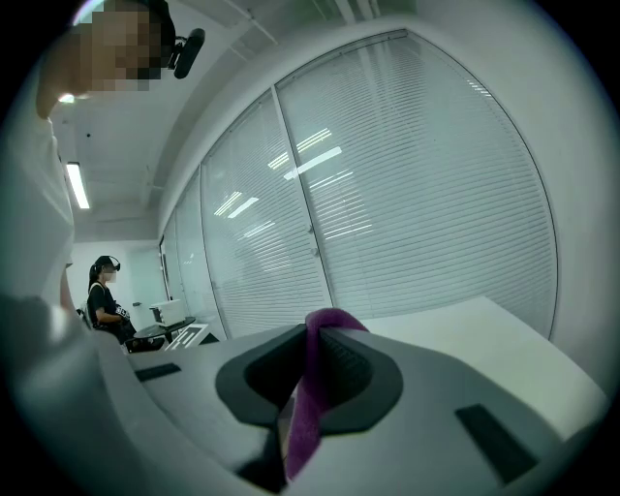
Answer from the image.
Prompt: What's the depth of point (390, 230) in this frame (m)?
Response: 0.508m.

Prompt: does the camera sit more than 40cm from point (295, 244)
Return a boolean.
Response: True

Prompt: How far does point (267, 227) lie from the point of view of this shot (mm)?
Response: 788mm.

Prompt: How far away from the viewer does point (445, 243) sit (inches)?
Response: 16.3in.

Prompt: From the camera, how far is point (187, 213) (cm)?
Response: 141.4cm.

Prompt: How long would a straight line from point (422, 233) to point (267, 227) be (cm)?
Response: 73.0cm.

